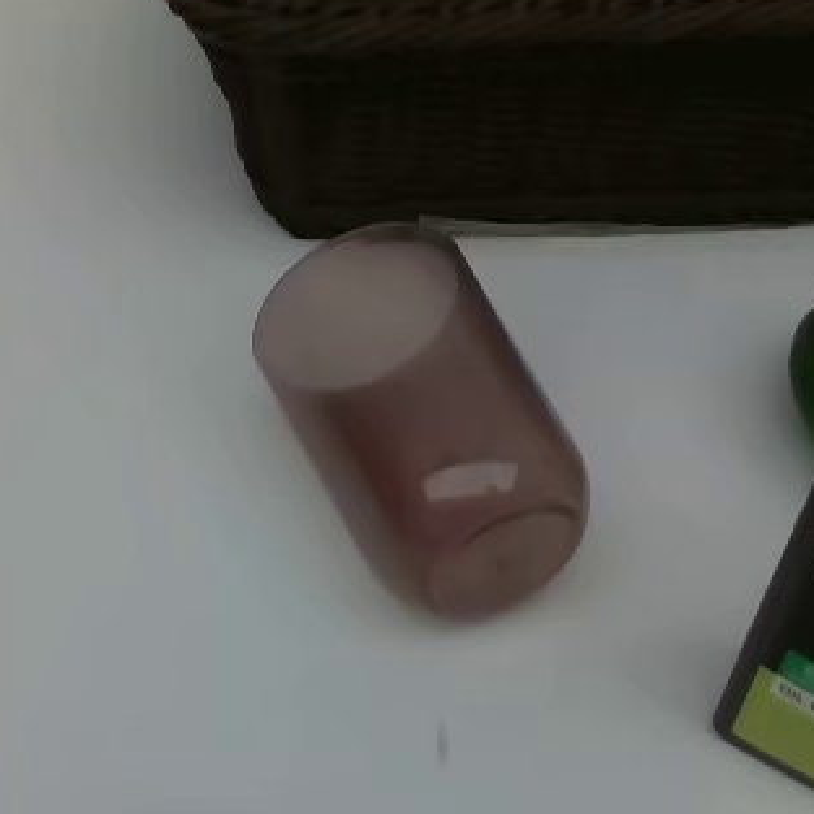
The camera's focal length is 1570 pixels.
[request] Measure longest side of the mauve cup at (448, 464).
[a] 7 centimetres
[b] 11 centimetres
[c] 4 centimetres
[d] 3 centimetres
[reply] b
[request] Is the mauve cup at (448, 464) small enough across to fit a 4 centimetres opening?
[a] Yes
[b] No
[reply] b
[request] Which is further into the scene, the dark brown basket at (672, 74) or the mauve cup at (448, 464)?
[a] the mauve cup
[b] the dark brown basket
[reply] b
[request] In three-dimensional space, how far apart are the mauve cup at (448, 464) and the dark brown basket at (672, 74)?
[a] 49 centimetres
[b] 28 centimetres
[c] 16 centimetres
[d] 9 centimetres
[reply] c
